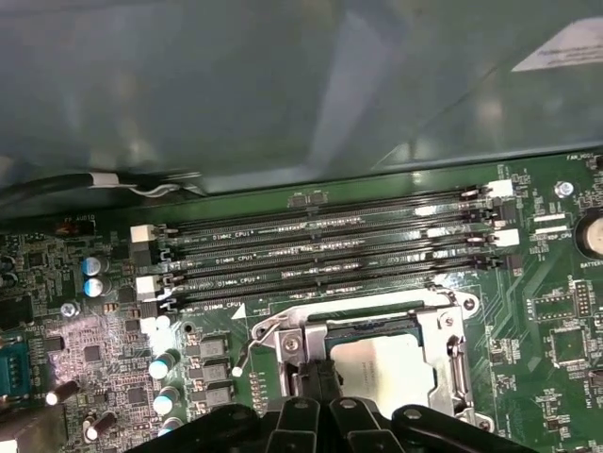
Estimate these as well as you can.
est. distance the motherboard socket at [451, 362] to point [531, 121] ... 104 millimeters
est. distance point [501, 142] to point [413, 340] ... 87 millimeters
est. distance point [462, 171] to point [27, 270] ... 198 millimeters
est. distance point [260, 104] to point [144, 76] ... 23 millimeters
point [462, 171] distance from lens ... 169 millimeters
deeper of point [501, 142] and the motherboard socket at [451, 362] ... the motherboard socket at [451, 362]
